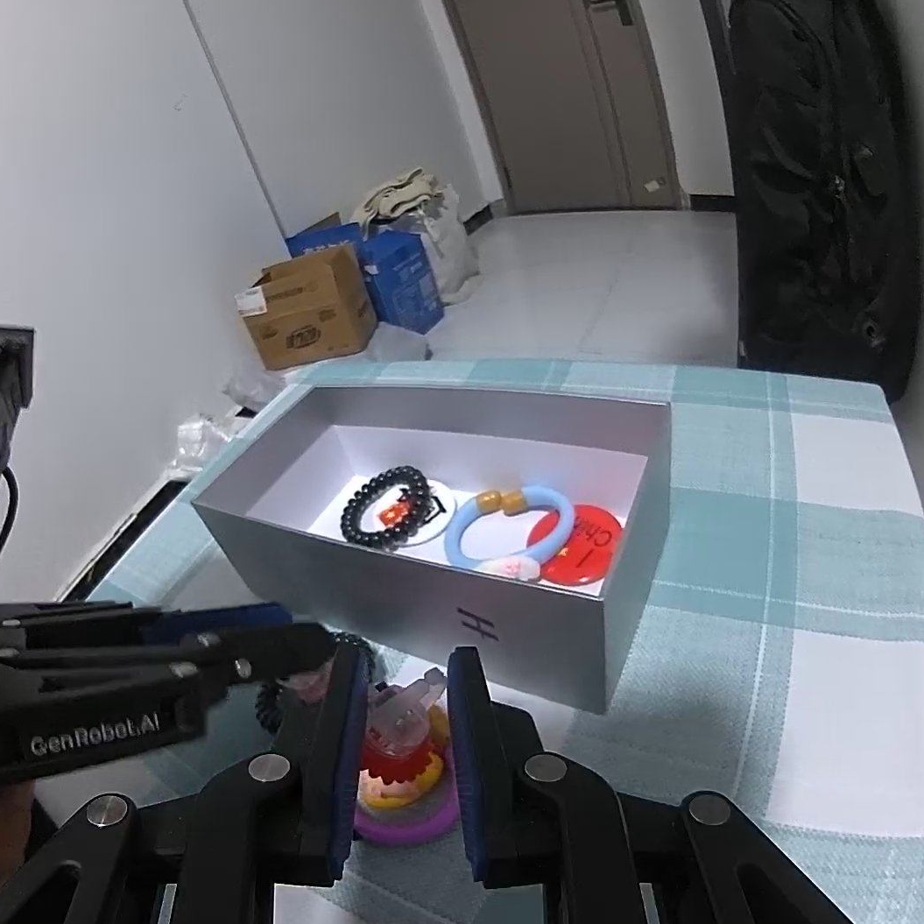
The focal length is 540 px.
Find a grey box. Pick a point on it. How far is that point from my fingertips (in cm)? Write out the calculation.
Where the fingertips would meet: at (413, 671), depth ≈ 12.9 cm
Grey box: at (558, 643), depth ≈ 14.9 cm
Forward = object depth - fingertip depth = 14.9 - 12.9 = 2.0 cm
Right of the fingertips ≈ 4.2 cm
Down from the fingertips ≈ -0.2 cm
Distance = √(forward² + right² + down²) = √(2.0² + 4.2² + (-0.2)²) = 4.7 cm
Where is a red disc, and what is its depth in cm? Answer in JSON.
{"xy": [587, 556], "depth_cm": 20.9}
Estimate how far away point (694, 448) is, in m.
0.245
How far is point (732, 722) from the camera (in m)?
0.146
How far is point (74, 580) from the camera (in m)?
0.975
